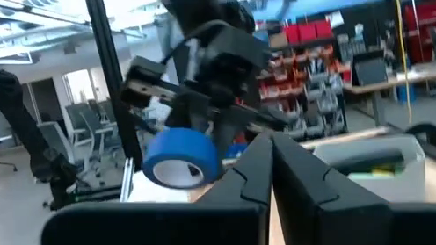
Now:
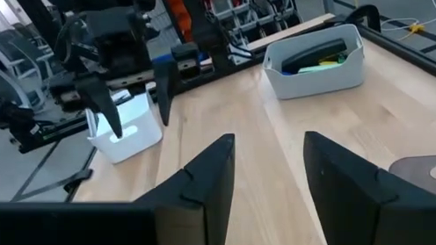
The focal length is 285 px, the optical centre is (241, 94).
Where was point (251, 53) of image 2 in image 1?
hidden
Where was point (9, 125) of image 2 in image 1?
[52, 178]
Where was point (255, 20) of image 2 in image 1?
[303, 129]
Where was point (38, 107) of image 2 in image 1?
[80, 175]
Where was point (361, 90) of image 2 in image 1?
hidden
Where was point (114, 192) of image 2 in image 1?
out of view
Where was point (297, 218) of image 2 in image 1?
out of view
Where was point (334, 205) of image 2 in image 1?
on the gripper
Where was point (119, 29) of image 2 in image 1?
moved
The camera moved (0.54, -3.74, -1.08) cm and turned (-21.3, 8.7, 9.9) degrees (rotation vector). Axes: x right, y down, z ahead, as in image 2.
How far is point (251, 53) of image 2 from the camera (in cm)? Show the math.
Match in image 1: hidden, so can't triangulate
Depth by eye: about 81.3 cm
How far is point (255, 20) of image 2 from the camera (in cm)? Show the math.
Match in image 1: (303, 129)
Lens distortion: small
With the camera's turn undone = (303, 129) rotated by (21.3, -8.7, -9.9) degrees = (255, 14)
Shift in y = 14 - 20 = -6 px, too small to triangulate
Depth by eye: about 240.0 cm
